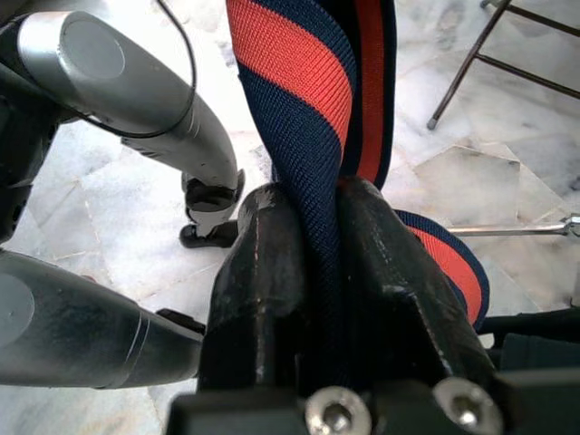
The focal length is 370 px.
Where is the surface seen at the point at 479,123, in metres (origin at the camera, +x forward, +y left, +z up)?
(1.125, -0.590, 0.279)

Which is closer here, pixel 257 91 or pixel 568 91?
pixel 257 91

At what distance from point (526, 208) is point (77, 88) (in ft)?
3.678

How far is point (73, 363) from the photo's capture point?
0.980 ft

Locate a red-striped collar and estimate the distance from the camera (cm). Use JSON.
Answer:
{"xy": [300, 72], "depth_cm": 7.2}

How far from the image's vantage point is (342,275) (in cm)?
6.9

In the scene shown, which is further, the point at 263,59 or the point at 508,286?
the point at 508,286

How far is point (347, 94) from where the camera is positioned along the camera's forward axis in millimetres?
78

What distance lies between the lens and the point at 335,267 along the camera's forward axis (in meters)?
0.070

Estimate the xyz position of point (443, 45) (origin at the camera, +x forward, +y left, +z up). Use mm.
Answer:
(1243, -528, 575)

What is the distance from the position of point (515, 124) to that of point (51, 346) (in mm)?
1290

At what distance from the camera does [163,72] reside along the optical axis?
36.2cm

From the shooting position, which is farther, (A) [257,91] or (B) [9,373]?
(B) [9,373]

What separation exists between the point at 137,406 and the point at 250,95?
0.903 m

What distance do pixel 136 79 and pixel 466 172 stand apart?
97.8 centimetres

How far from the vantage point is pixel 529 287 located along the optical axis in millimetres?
951

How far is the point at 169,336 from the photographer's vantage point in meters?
0.396

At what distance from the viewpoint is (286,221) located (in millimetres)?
68
